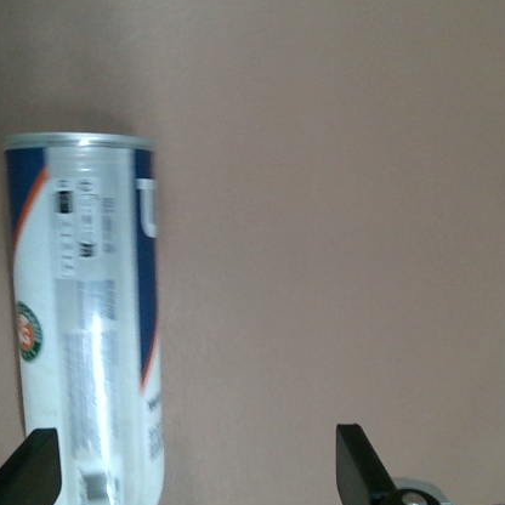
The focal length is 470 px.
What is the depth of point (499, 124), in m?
0.359
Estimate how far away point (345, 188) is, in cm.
32.8
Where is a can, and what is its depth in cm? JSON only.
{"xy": [89, 334], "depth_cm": 22.3}
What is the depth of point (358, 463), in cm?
12.4
